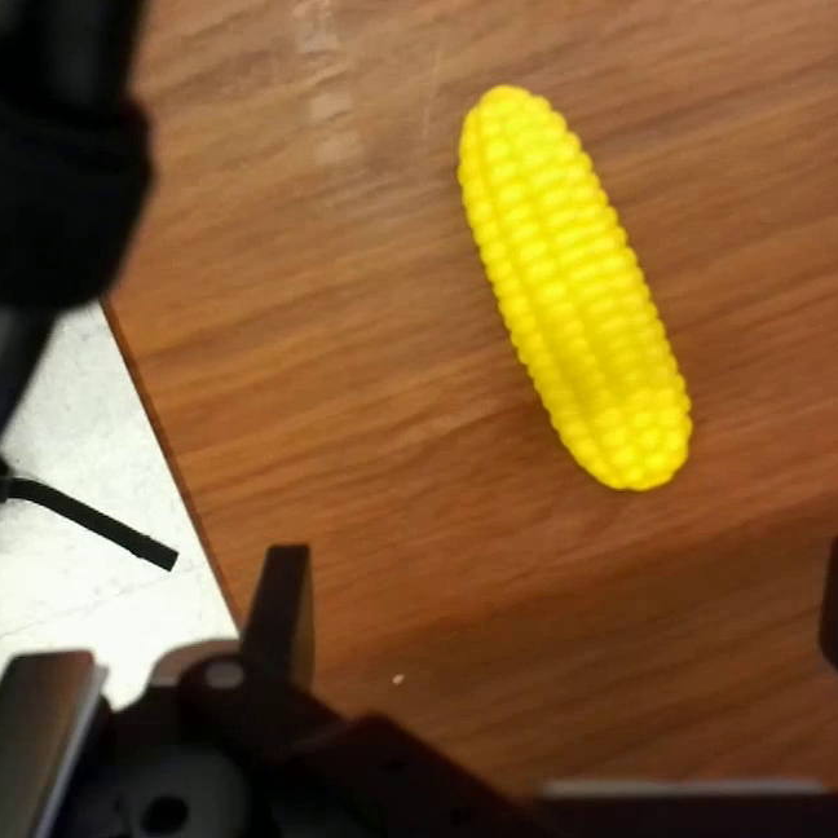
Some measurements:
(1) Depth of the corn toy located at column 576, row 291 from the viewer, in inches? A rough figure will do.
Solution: 8 in from the camera.
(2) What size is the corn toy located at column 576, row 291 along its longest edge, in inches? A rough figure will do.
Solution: Probably 4 in.
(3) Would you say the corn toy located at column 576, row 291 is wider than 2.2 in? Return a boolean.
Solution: False
